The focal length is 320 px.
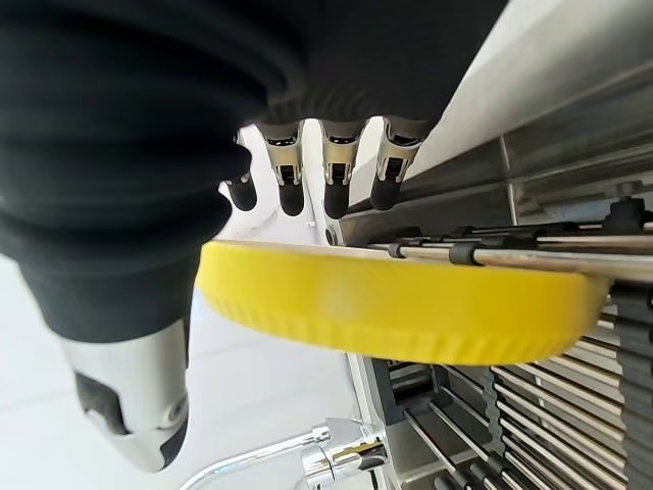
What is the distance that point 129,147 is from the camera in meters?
0.046

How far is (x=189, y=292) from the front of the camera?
0.070 m

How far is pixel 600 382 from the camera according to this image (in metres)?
0.166

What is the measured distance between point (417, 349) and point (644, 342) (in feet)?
0.248

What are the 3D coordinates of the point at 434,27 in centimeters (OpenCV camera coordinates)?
(2.4, -4.5, 6.1)

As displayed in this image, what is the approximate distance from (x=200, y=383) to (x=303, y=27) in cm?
54.4

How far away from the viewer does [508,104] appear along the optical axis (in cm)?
15.5

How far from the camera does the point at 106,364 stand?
64mm

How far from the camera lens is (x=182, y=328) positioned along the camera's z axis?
0.073 metres

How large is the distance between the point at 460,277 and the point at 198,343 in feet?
1.572

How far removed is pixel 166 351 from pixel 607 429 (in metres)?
0.213

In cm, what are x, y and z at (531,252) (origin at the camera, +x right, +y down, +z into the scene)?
(8.9, -0.4, 12.9)

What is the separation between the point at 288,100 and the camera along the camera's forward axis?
74 mm

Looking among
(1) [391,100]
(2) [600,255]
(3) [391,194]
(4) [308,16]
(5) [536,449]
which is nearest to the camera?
(4) [308,16]

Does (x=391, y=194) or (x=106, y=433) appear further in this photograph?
(x=391, y=194)

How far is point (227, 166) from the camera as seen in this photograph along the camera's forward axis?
6.1 centimetres

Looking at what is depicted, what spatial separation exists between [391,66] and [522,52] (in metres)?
0.116

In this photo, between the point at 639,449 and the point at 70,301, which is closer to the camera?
the point at 70,301

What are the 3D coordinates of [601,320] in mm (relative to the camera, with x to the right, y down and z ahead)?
(117, 23, 129)

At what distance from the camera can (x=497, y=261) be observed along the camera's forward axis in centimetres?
13.8

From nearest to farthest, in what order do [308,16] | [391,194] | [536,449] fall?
[308,16] < [391,194] < [536,449]

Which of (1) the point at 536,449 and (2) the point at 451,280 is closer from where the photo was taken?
(2) the point at 451,280

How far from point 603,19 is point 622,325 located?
105mm
